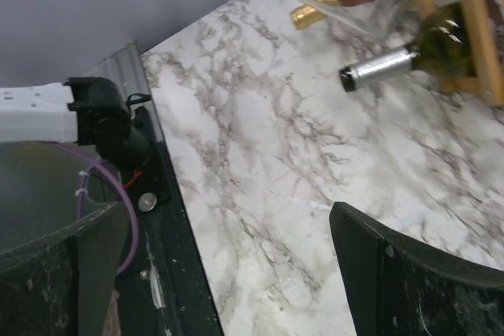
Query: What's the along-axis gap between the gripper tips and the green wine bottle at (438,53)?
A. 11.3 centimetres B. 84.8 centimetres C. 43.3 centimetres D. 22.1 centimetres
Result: D
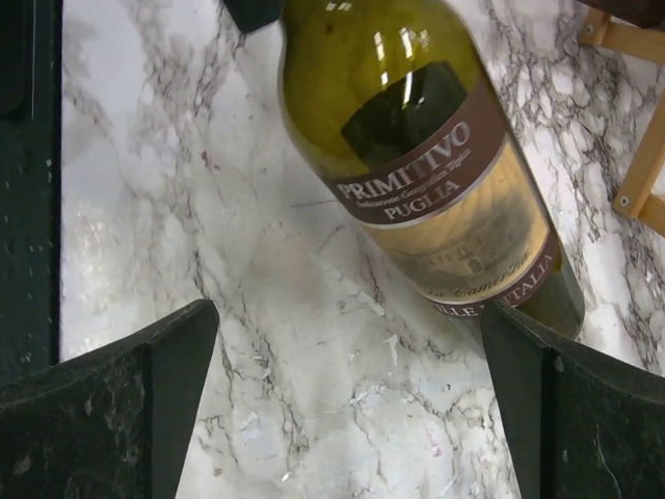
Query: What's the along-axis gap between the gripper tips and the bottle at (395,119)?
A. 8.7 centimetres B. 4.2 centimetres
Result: B
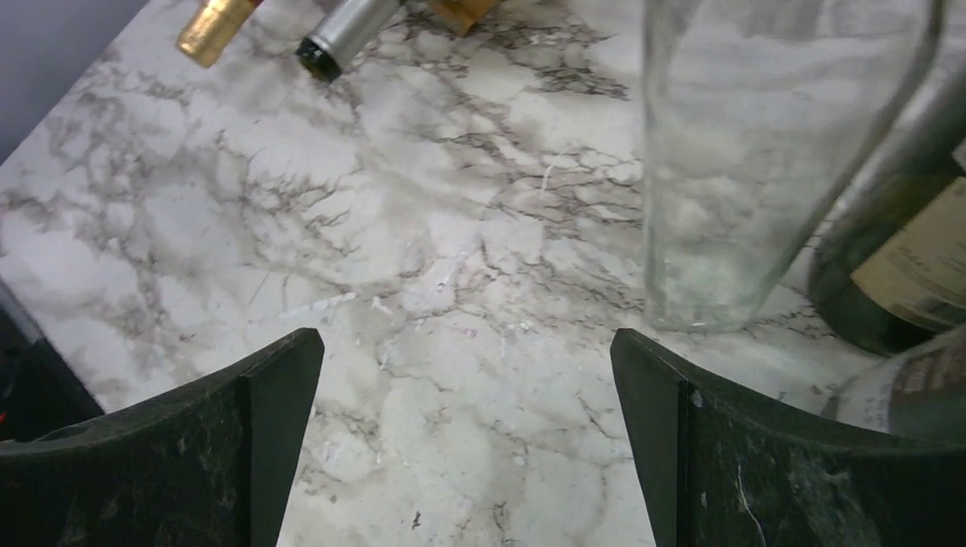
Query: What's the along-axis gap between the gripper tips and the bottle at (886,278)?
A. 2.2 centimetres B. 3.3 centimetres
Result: B
